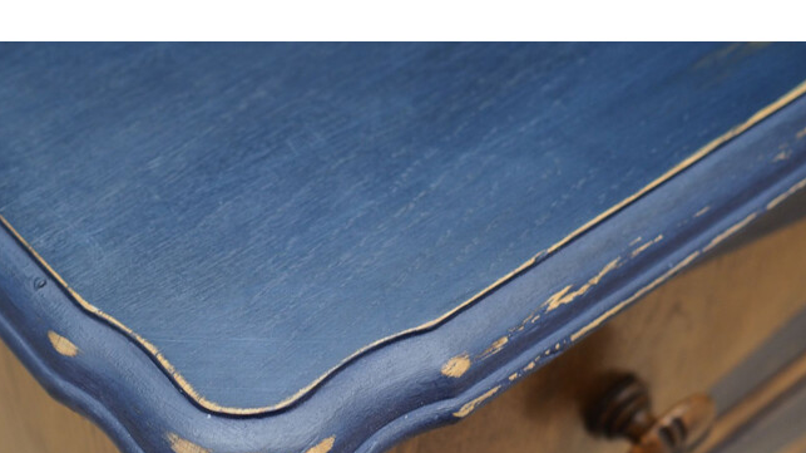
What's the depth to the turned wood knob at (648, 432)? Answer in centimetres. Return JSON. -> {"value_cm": 55}
